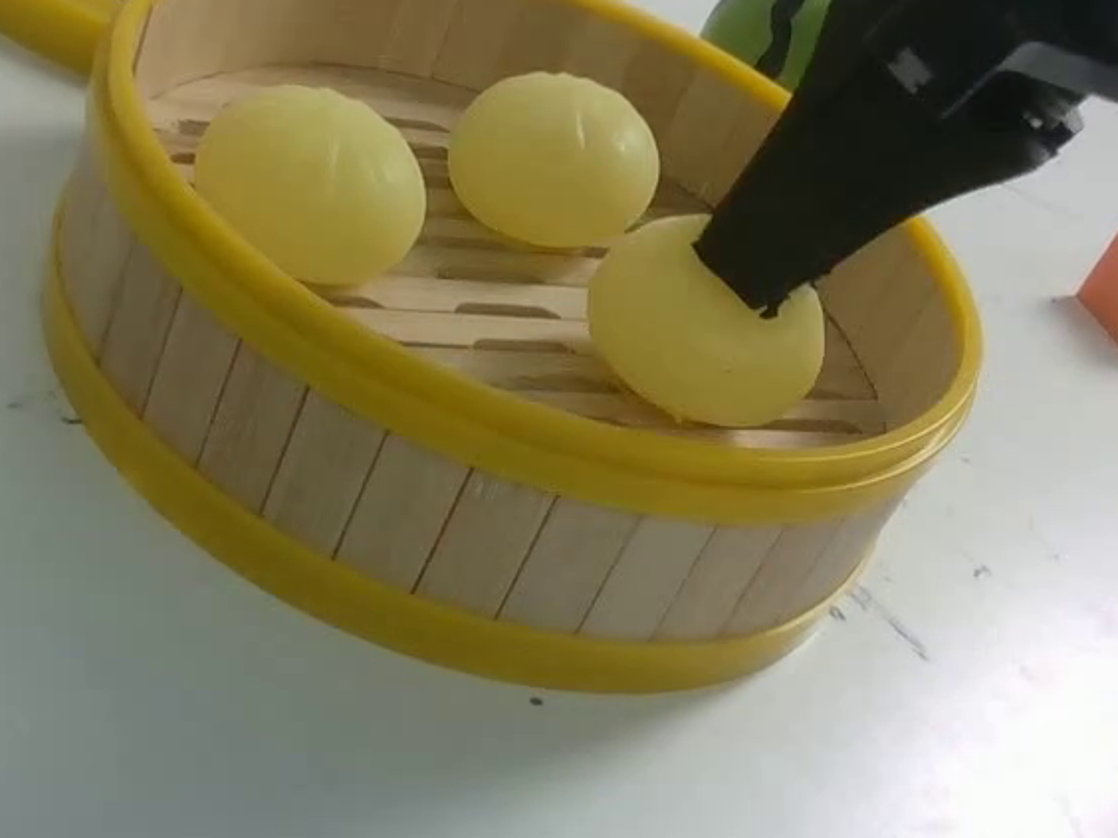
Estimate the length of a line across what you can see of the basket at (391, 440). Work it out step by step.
Actual size ≈ 19.4 cm
Edges: (86, 132), (895, 507)
Size in pixels = √((895 − 86)² + (507 − 132)²) = 892 px
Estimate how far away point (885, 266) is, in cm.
46.2
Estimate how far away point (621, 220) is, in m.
0.45
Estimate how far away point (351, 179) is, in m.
0.40
